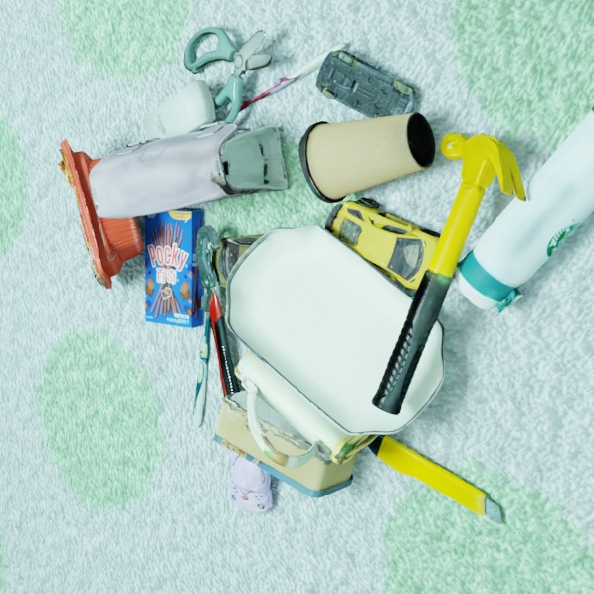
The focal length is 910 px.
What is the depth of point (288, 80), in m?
1.092
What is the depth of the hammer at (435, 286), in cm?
93.2
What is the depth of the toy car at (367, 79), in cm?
102.3
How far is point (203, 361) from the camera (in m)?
1.203
